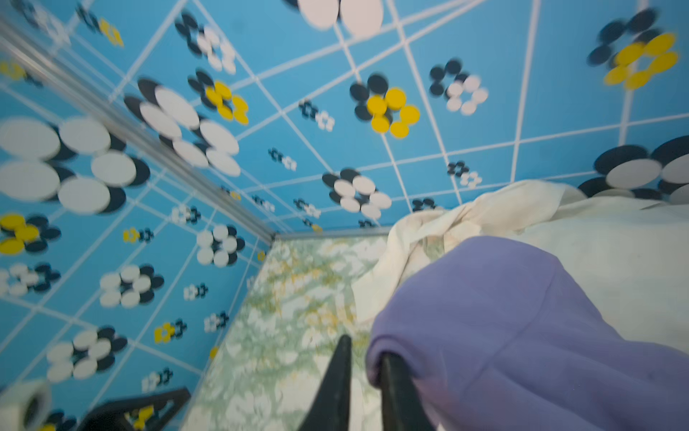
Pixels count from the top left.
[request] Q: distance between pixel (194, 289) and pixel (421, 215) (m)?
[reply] 0.692 m
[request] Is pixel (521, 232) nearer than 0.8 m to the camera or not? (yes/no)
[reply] yes
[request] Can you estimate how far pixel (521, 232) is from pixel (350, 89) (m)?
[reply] 0.349 m
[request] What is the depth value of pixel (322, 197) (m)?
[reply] 0.635 m
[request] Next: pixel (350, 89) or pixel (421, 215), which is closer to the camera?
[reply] pixel (350, 89)
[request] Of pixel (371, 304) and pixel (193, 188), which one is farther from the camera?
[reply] pixel (193, 188)
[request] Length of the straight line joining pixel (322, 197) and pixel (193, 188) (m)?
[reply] 0.428 m
